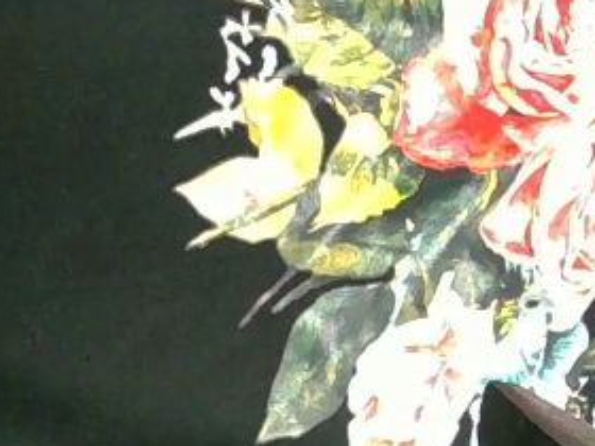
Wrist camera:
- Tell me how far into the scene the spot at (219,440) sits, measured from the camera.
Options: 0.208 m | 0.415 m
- 0.208 m
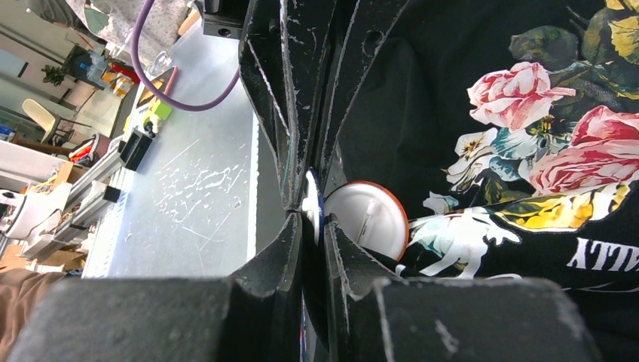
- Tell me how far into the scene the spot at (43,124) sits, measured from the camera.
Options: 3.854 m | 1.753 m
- 3.854 m
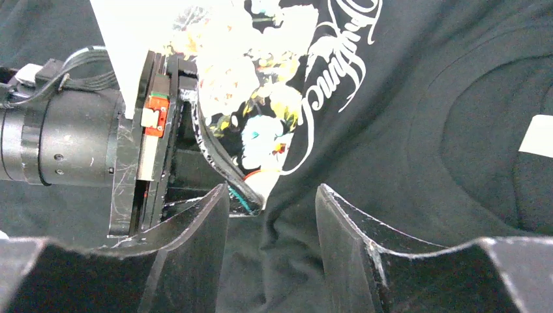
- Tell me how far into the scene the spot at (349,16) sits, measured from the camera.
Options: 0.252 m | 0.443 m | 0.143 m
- 0.252 m
